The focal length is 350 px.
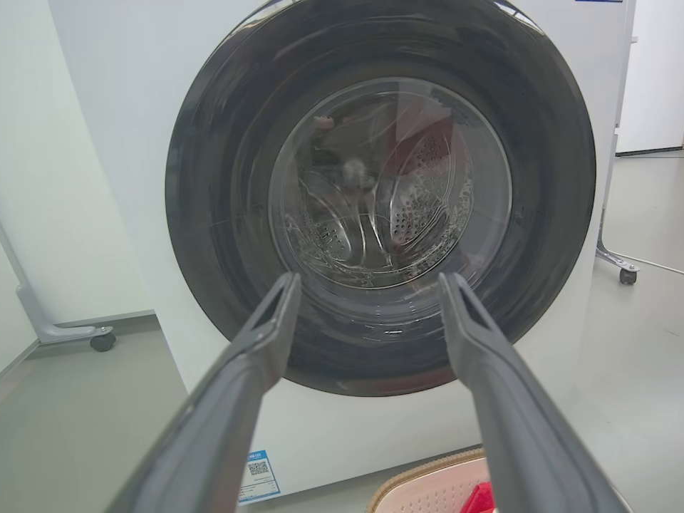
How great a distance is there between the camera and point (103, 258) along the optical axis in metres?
1.122

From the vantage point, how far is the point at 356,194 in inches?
17.13

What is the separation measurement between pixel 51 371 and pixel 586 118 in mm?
1415

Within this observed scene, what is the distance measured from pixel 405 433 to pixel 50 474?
74.3cm

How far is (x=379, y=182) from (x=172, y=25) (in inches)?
10.15

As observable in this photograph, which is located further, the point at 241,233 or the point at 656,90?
the point at 656,90

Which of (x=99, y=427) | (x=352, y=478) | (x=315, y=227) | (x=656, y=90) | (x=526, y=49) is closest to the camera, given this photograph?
(x=526, y=49)

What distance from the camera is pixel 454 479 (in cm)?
45.1

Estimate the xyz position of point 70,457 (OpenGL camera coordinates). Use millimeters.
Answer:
(-585, -434, -736)

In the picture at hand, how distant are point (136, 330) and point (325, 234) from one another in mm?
1096

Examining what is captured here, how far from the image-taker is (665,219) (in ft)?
4.923

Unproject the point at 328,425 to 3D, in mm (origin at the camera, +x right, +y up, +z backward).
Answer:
(-19, -256, -514)

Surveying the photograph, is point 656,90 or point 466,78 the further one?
point 656,90

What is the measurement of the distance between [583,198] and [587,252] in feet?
0.379

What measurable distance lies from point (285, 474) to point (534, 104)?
62.2cm

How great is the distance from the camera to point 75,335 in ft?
3.881

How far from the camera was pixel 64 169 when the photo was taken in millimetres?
991

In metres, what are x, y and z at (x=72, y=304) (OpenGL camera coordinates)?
(-0.894, -0.160, -1.178)

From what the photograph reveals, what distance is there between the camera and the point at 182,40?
33.1 centimetres

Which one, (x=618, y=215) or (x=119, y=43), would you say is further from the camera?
(x=618, y=215)

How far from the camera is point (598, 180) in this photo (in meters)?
0.429

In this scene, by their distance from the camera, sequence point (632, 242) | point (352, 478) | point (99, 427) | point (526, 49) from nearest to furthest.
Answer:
point (526, 49), point (352, 478), point (99, 427), point (632, 242)

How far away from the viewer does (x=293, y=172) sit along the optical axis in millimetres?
395
